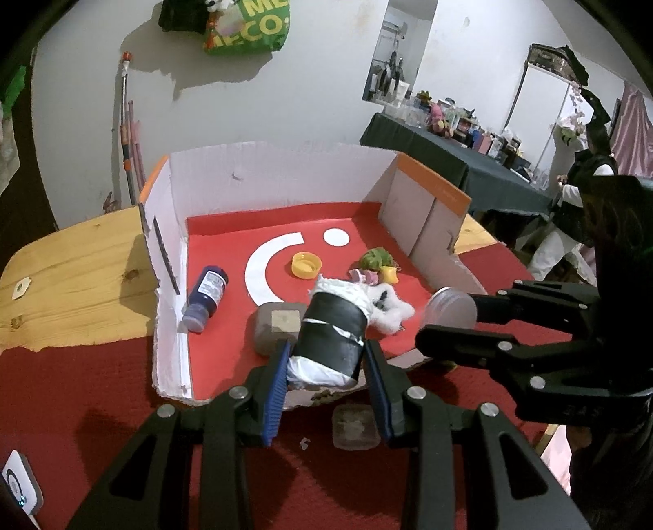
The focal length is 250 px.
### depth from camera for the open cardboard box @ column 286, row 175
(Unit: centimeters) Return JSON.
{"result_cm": 26.1}

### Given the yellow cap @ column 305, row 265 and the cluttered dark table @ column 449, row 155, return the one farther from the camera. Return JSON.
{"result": "cluttered dark table"}

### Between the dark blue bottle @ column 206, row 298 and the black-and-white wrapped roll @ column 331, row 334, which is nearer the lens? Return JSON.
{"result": "black-and-white wrapped roll"}

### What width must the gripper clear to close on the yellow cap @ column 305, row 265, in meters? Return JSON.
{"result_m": 0.030}

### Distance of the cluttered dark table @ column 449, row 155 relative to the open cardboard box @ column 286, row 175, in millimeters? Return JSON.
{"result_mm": 798}

